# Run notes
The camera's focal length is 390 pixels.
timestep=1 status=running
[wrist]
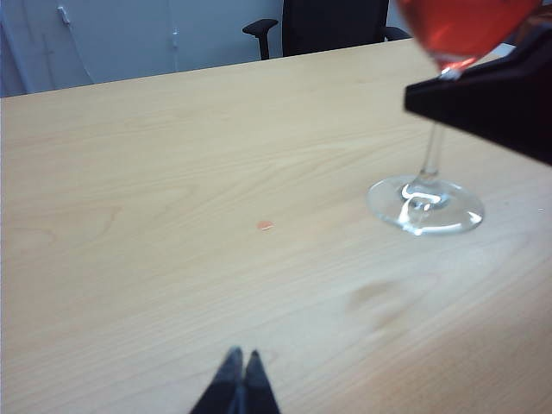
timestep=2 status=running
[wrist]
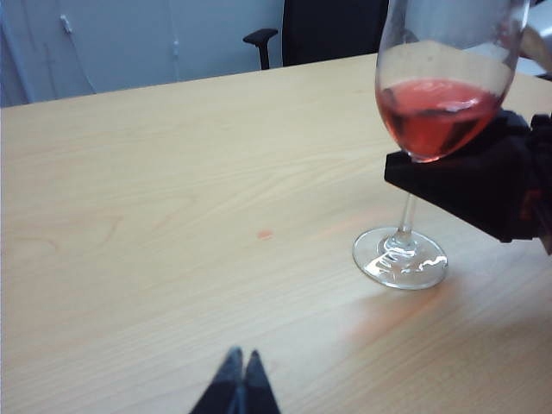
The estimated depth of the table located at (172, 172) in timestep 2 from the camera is 43.8 cm.
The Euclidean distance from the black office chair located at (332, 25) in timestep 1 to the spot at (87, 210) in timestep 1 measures 179.5 cm.
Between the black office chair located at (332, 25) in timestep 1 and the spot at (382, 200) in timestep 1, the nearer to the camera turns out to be the spot at (382, 200) in timestep 1.
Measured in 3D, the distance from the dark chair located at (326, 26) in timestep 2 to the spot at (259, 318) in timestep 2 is 183.9 cm.
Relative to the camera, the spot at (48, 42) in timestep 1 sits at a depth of 167.7 cm.
